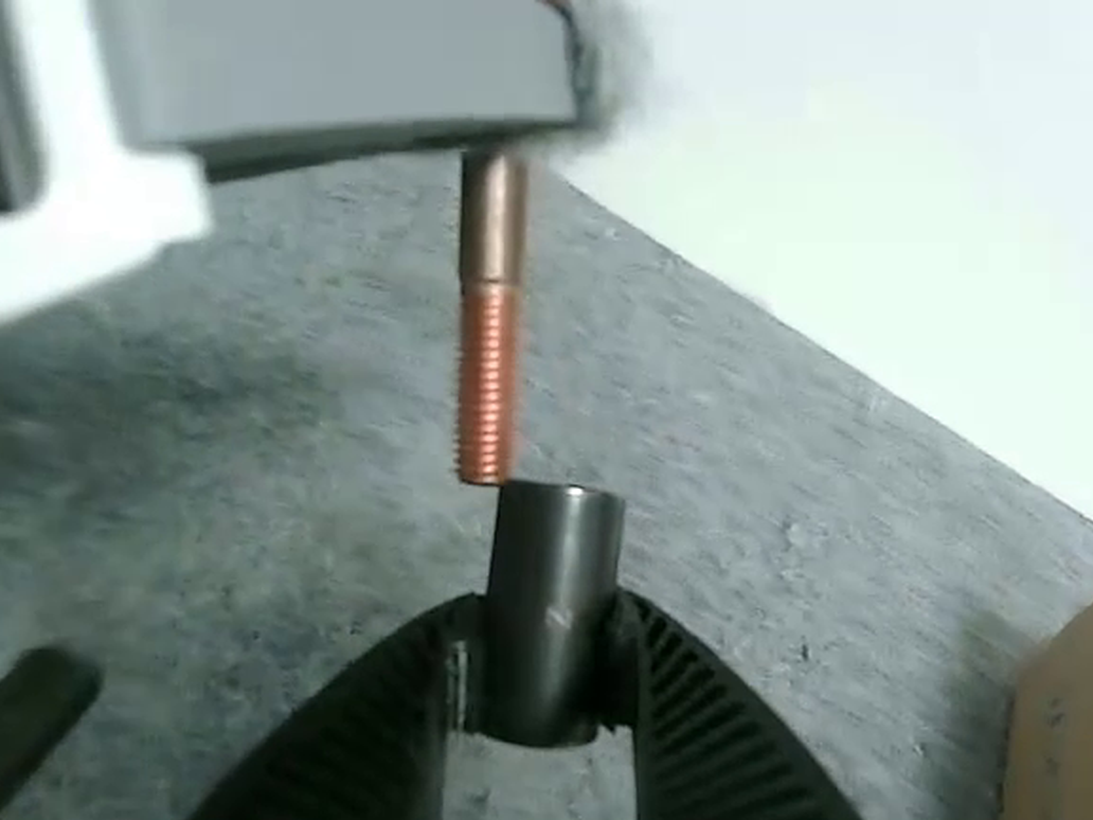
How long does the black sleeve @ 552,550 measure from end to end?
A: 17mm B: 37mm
B

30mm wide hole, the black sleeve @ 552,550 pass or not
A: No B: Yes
B

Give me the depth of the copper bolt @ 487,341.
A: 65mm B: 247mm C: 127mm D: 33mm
C

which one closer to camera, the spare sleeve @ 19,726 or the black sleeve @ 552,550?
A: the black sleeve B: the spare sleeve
A

